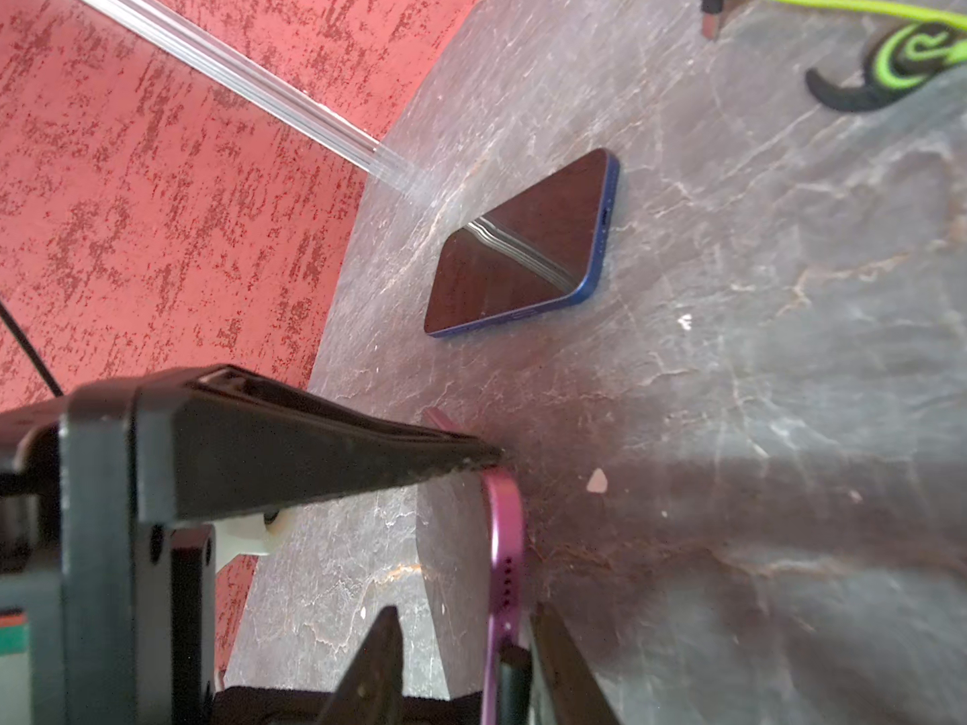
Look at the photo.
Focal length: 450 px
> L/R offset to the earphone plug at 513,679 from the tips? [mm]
12 to the right
